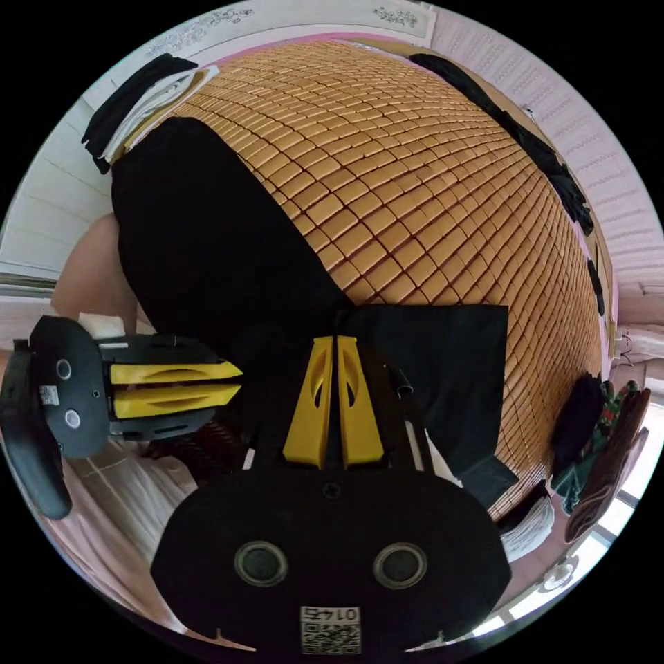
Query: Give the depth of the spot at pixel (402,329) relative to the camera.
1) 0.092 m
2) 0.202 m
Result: 2
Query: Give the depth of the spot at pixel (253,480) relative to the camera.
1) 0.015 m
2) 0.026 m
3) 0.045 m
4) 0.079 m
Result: 3
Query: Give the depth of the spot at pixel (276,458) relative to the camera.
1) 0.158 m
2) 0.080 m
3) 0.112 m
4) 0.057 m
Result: 4
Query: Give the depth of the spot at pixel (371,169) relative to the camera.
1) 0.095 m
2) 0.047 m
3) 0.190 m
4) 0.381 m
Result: 3
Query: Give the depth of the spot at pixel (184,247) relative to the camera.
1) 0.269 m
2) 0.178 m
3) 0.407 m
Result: 2
